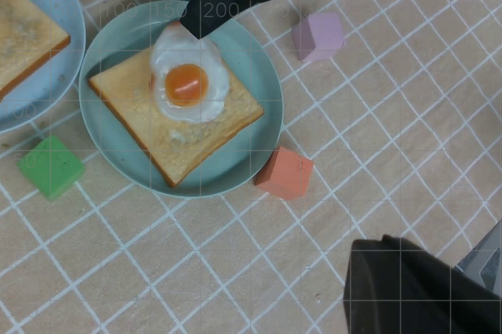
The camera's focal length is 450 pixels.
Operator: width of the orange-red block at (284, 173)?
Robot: 42 mm.
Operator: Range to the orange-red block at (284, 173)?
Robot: 395 mm.
